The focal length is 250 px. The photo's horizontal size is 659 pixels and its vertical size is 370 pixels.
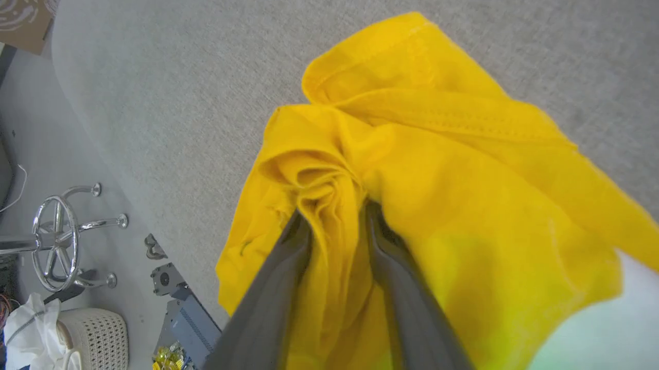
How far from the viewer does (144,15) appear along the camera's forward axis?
0.558ft

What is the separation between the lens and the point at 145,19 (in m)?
0.170

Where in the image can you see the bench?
(179, 77)

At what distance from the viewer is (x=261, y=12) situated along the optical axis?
131 mm

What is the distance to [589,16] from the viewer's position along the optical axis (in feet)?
0.266

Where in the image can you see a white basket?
(98,334)

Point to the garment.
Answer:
[437,180]
